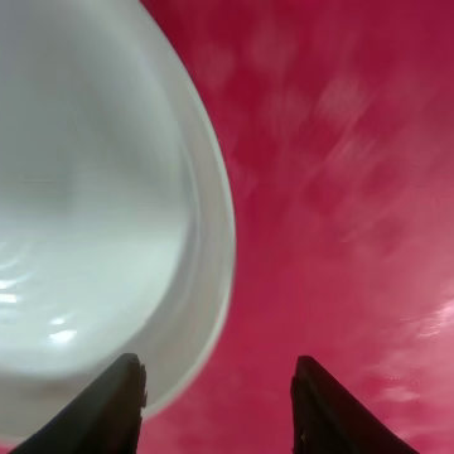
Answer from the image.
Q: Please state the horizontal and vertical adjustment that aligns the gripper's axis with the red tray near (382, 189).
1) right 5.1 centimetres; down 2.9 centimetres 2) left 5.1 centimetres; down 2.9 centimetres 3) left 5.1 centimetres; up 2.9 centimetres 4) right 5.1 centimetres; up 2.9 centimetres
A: 4
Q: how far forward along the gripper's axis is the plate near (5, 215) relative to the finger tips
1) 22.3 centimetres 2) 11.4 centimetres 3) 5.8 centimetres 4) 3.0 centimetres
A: 3
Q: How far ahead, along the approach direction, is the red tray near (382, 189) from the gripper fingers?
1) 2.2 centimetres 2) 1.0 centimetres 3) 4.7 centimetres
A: 3
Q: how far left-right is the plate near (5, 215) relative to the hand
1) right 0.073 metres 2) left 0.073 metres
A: 2
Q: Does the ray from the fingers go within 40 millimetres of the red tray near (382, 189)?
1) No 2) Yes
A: 1
